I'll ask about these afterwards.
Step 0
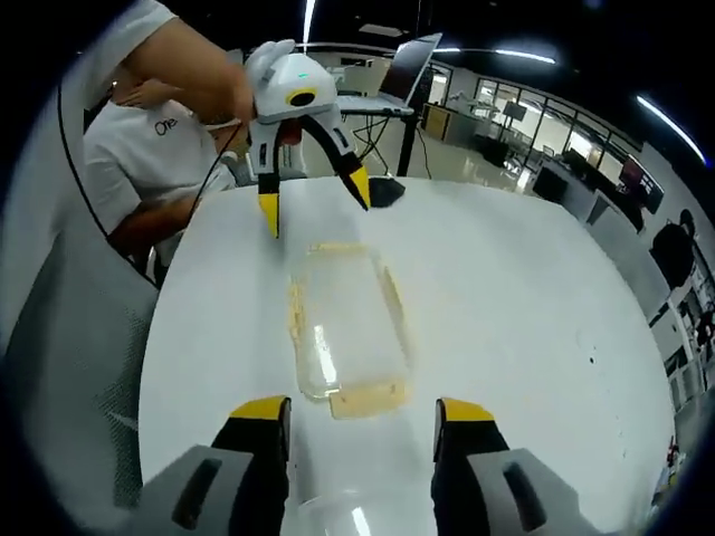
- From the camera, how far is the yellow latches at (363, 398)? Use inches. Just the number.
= 7.4
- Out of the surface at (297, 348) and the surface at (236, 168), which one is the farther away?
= surface at (236, 168)
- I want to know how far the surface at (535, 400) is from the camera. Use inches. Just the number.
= 7.3
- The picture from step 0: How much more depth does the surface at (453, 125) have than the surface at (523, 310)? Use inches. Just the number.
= 130.4
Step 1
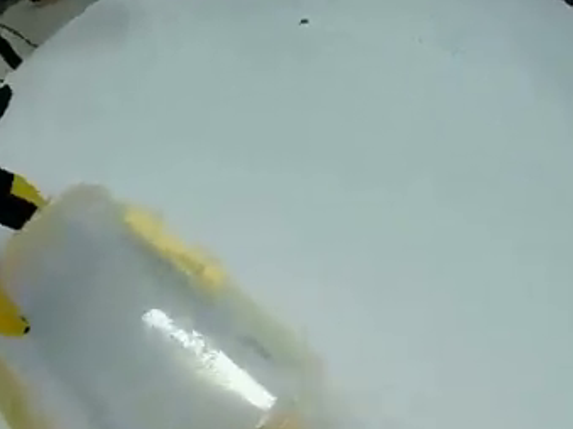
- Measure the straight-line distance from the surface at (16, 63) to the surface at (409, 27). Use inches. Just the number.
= 34.9
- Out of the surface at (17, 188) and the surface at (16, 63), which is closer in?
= surface at (17, 188)
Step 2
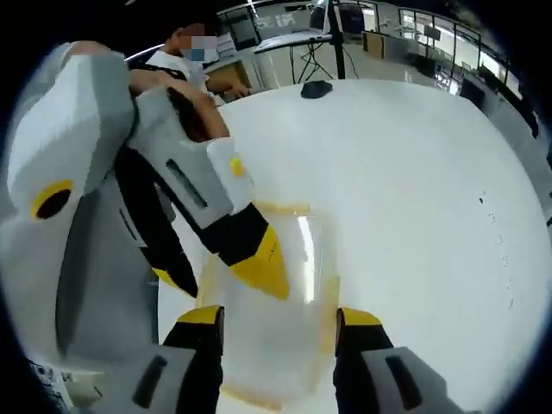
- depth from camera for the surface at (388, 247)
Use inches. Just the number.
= 7.6
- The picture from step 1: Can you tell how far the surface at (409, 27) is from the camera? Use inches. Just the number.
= 14.8
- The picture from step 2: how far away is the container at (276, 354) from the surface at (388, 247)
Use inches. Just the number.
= 7.2
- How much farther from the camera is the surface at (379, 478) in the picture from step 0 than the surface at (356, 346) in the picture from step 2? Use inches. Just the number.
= 3.2
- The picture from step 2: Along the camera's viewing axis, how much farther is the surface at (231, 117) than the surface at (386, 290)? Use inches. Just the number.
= 9.8
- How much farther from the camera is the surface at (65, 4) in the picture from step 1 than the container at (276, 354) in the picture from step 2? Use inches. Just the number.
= 107.3
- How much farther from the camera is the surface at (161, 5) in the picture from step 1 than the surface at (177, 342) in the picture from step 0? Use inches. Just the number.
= 11.6
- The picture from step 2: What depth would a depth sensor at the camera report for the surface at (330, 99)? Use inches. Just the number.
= 14.5
